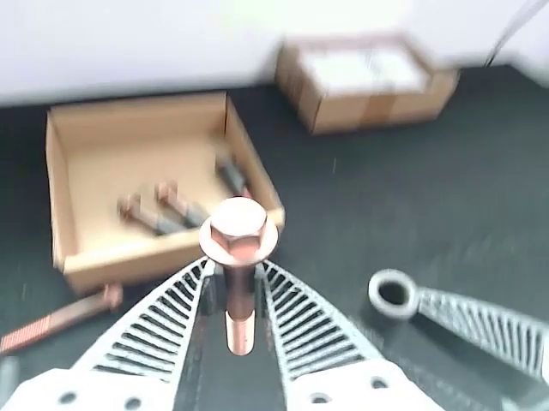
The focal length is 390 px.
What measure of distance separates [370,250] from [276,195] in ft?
0.330

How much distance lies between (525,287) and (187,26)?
1.355ft

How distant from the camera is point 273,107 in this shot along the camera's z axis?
17.99 inches

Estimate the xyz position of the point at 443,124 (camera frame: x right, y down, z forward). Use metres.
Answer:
(0.215, -0.104, 0.493)

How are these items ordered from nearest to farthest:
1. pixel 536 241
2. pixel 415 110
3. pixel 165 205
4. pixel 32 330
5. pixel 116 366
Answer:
pixel 116 366
pixel 32 330
pixel 165 205
pixel 536 241
pixel 415 110

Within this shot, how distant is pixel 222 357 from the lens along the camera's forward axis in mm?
270

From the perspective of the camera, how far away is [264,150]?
409 mm

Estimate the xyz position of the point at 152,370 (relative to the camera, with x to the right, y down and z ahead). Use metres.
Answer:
(-0.026, 0.034, 0.082)

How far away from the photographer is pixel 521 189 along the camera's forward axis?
439 mm

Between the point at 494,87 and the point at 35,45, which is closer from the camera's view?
the point at 35,45

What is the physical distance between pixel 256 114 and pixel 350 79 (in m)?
0.116

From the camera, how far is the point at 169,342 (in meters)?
0.089

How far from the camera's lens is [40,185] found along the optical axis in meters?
0.336

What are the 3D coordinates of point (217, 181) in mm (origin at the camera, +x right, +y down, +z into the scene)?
(-54, -24, 367)

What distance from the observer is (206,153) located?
38.7cm

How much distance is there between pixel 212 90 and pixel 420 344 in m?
0.345

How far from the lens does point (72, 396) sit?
7.2cm

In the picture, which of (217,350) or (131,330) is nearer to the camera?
(131,330)

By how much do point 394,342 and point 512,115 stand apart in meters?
0.408

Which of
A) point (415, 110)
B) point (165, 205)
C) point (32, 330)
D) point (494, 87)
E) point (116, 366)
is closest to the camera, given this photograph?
point (116, 366)

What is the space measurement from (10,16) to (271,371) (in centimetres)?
36.4

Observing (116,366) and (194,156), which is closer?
(116,366)

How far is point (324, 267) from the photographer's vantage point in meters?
0.331
